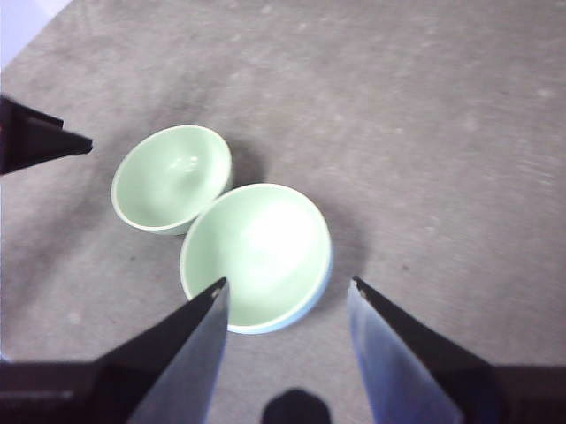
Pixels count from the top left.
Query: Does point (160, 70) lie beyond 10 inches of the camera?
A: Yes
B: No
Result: A: Yes
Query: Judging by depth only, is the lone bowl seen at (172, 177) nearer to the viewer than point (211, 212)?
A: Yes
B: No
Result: B: No
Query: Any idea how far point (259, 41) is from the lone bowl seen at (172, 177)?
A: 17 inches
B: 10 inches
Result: B: 10 inches
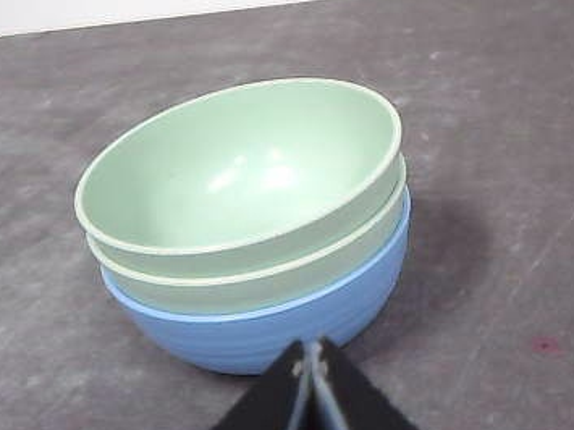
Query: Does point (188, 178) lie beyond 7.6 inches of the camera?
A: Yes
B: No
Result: A: Yes
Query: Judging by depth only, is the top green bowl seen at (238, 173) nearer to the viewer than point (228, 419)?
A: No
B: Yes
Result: A: No
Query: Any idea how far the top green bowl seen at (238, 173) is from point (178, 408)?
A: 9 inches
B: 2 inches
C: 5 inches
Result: C: 5 inches
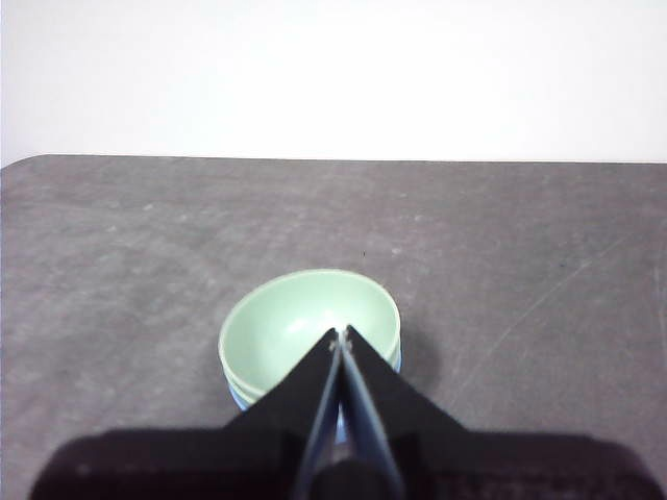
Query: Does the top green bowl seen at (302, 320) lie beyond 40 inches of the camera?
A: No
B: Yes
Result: A: No
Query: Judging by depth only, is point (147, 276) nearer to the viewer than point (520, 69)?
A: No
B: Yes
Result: B: Yes
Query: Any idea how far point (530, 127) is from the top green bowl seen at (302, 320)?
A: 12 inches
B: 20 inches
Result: B: 20 inches
